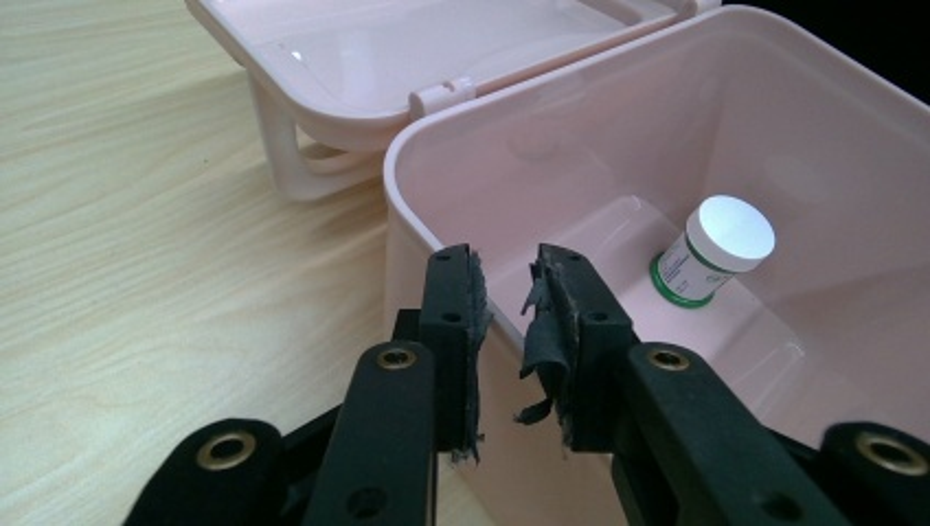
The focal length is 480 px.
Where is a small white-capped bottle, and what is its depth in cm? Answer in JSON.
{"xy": [724, 244], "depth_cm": 23.2}
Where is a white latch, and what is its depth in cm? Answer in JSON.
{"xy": [437, 97], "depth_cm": 13.9}
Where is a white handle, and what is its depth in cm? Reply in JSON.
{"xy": [312, 174], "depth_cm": 23.6}
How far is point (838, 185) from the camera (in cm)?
22.6
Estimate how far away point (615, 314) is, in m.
0.078
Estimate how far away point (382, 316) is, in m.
0.240
